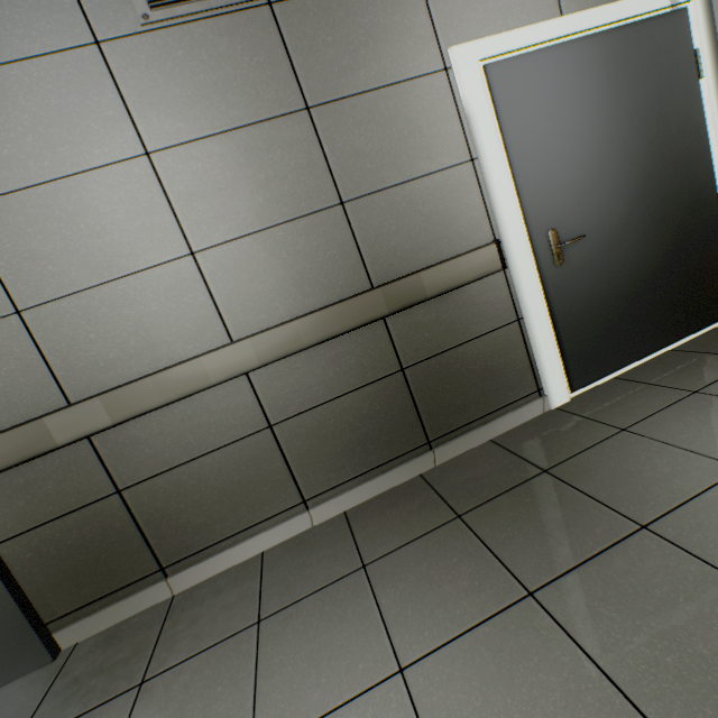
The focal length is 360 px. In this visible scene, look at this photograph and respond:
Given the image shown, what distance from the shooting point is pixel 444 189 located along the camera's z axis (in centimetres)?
205

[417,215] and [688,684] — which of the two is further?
[417,215]

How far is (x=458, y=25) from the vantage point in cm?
196

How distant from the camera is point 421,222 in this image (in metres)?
2.04

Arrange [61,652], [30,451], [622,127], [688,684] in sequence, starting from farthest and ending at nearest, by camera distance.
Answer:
1. [622,127]
2. [61,652]
3. [30,451]
4. [688,684]

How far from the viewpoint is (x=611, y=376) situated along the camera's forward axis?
2.46 meters

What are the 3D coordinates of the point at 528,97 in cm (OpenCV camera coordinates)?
(99, -152, 209)

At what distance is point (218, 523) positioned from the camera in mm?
1969

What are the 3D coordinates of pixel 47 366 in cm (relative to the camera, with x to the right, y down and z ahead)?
(-148, 3, 171)

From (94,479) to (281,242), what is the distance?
5.01 feet

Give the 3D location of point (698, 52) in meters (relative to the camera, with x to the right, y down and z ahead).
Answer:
(2.18, -1.97, 2.30)

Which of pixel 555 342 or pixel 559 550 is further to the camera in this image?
pixel 555 342

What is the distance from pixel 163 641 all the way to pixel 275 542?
0.63m

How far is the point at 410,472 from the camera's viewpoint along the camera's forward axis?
7.13 feet

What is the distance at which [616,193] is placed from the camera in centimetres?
229

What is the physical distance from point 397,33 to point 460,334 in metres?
1.65

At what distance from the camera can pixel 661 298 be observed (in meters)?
2.46

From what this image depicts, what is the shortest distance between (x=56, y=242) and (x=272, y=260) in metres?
0.97

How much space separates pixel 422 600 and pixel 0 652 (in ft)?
6.72

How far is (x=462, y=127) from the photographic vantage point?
2.03 meters

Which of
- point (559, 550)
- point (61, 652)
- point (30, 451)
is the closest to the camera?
point (559, 550)

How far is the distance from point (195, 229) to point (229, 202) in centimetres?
22

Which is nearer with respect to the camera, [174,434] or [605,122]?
[174,434]
